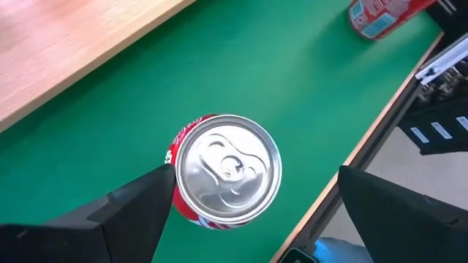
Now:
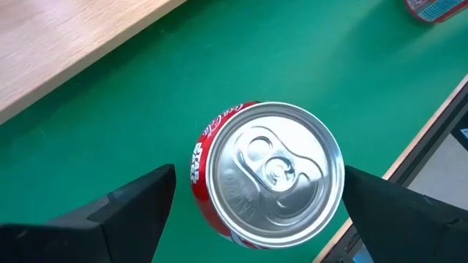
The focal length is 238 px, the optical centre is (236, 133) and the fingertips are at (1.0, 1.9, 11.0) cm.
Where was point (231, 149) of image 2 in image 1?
[194, 152]
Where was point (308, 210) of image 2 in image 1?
[256, 194]
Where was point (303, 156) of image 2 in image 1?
[250, 154]
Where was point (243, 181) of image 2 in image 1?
[204, 176]
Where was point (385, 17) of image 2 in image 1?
[335, 35]
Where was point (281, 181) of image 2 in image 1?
[233, 174]
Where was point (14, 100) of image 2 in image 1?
[6, 116]
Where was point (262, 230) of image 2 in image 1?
[222, 212]
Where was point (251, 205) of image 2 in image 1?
[211, 194]
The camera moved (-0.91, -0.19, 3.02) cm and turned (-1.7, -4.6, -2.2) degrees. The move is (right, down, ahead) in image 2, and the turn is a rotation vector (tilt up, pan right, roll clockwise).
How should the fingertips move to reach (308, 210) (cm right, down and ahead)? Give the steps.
Match in image 1: (256, 194)
Lens distortion: small
Without the rotation = (256, 194) rotated by (1.7, 4.6, 2.2) degrees = (273, 188)
Parallax in x = 273 - 308 = -35 px
Pixels from centre = 273 - 236 = 37 px
Depth = (focal length · move right - pixels from centre · move ahead) / parallax = (238 · (-0.91) - 37 · 3.02) / (-35) = (-216.58 - 111.74) / (-35) = -328.32 / (-35) = 9.4 cm
Right of the camera = (x - centre x) · depth / focal length = (308 - 236) · 9.4 / 238 = 2.8 cm
Down from the camera = (y - centre y) · depth / focal length = (210 - 133) · 9.4 / 238 = 3.0 cm
Offset = (right, down, depth) - fingertips = (2.8, 3.0, 9.4) - (1.0, 1.9, 11.0) = (1.8, 1.1, -1.6) cm
If I closed now, would that point be between the fingertips? yes
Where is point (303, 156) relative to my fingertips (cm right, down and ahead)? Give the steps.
Match in image 1: (250, 154)
Lens distortion: small
Without the rotation = (250, 154) rotated by (1.7, 4.6, 2.2) degrees = (269, 148)
Parallax in x = 269 - 303 = -34 px
Pixels from centre = 269 - 236 = 33 px
Depth = (focal length · move right - pixels from centre · move ahead) / parallax = (238 · (-0.91) - 33 · 3.02) / (-34) = (-216.58 - 99.66) / (-34) = -316.24 / (-34) = 9.3 cm
Right of the camera = (x - centre x) · depth / focal length = (303 - 236) · 9.3 / 238 = 2.6 cm
Down from the camera = (y - centre y) · depth / focal length = (156 - 133) · 9.3 / 238 = 0.9 cm
Offset = (right, down, depth) - fingertips = (2.6, 0.9, 9.3) - (1.0, 1.9, 11.0) = (1.6, -1.0, -1.7) cm
If I closed now, would that point be between the fingertips? maybe
